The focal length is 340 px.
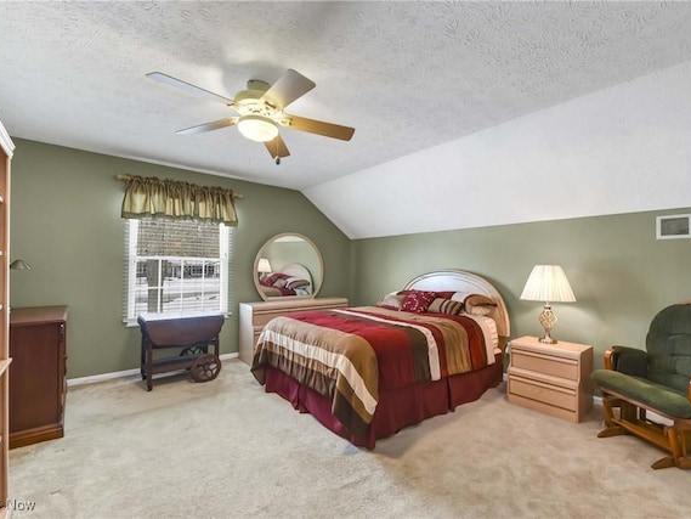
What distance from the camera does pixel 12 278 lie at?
11.3 ft

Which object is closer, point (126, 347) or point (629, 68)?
point (629, 68)

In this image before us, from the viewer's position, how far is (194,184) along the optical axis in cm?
443

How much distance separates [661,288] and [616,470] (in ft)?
5.38

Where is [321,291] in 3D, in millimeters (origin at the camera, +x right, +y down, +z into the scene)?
(-399, 531, 5757)

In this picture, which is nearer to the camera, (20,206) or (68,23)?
(68,23)

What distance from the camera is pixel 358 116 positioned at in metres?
2.82

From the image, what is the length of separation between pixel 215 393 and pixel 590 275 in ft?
12.7

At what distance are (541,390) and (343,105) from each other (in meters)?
2.96

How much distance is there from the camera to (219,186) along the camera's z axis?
181 inches

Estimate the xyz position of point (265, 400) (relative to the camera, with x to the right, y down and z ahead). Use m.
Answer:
(-0.76, 1.35, 3.29)

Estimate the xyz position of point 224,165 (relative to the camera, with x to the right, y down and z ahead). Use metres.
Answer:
(-1.48, -1.14, 4.23)

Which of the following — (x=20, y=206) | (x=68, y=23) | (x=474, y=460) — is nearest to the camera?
(x=68, y=23)

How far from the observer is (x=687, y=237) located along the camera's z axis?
2.72 metres

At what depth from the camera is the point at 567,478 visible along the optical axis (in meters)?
2.05

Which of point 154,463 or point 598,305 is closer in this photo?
point 154,463

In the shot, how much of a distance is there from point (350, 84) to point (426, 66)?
20.7 inches

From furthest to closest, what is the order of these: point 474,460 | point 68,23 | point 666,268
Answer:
1. point 666,268
2. point 474,460
3. point 68,23

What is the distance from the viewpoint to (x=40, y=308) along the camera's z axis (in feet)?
11.1

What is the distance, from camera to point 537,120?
2786 millimetres

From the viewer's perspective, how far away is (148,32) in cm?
185

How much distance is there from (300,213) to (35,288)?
3.25 metres

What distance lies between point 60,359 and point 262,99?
7.93 ft
